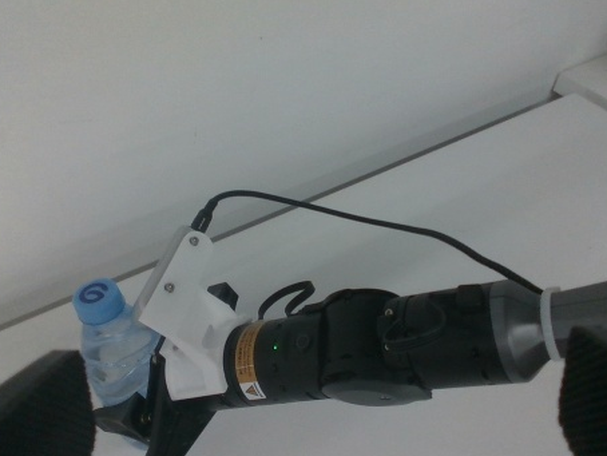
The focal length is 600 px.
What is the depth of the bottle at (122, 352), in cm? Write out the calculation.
True span ~ 8.5 cm
Edges: (104, 279), (132, 393)
Span in the image = sqrt((132 - 104)**2 + (393 - 279)**2) = 117 px
Depth = focal length * true span / span in the image = 600 * 8.5 / 117 = 43.6 cm
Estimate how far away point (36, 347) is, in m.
0.578
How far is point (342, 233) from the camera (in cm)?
71.2
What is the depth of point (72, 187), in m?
0.603
